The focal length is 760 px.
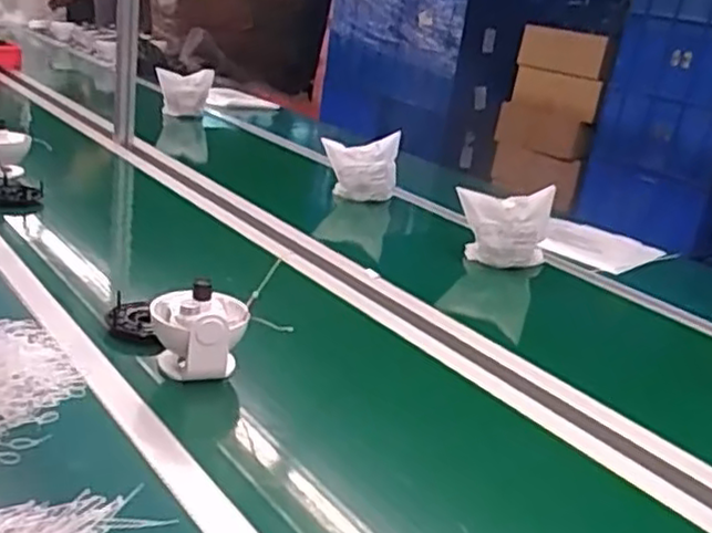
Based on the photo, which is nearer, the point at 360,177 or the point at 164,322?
the point at 164,322

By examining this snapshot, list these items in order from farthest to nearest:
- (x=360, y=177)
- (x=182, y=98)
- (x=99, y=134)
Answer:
(x=182, y=98) > (x=99, y=134) > (x=360, y=177)

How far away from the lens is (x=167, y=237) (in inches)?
62.35

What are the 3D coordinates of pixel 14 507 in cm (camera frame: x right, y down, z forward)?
(-29.4, 20.8, 66.1)

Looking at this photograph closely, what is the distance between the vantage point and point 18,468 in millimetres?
719

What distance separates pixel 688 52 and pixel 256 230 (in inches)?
68.98

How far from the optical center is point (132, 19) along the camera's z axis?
2680 mm

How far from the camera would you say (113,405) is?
2.960 ft

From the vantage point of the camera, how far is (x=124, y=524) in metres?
0.668

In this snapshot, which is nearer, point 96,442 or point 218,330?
point 96,442

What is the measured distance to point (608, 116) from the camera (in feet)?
9.161

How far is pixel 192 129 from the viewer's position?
7.434ft

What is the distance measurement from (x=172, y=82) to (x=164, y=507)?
1.763 meters

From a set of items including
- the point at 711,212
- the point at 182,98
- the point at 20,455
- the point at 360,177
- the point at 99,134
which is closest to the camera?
the point at 20,455

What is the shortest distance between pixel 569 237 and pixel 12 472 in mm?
1239

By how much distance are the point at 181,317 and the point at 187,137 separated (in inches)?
59.06

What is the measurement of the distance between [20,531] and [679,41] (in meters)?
2.554

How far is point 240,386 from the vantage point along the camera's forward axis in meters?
0.974

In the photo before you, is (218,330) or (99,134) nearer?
(218,330)

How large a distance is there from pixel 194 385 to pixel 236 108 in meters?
1.913

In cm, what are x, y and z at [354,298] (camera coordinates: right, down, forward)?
(-0.2, 5.0, 122.0)

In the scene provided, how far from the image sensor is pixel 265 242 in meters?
1.457

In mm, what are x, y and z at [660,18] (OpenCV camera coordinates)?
(1047, -855, 2621)
